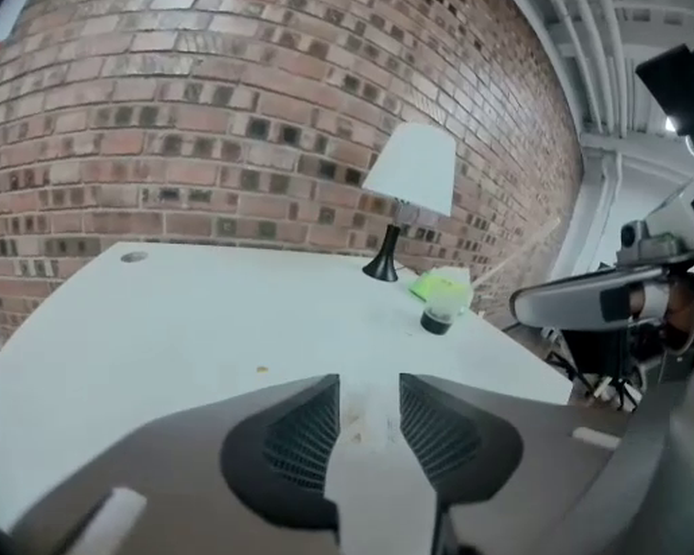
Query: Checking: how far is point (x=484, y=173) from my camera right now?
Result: 71.2 centimeters
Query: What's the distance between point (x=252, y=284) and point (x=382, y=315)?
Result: 22.5 centimeters
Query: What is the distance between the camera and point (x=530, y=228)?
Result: 113.4 centimeters
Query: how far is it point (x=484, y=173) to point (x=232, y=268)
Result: 99.0 centimeters
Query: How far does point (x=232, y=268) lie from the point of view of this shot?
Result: 37.0 centimeters
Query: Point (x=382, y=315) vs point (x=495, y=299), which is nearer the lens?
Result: Point (x=382, y=315)
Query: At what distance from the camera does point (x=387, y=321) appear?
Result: 32.0 centimeters
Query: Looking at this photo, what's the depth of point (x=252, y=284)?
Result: 33.4 centimeters
